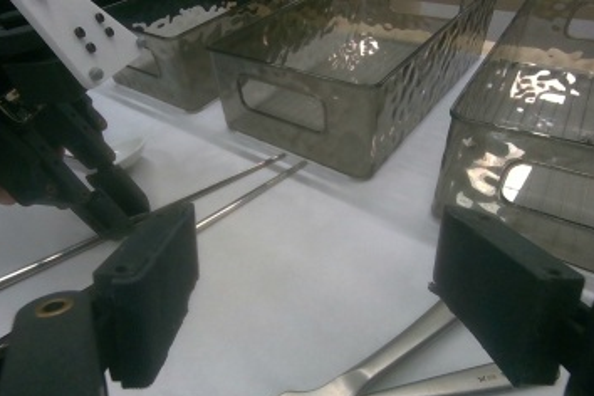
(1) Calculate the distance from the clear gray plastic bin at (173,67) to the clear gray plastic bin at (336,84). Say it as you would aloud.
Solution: Eighteen centimetres
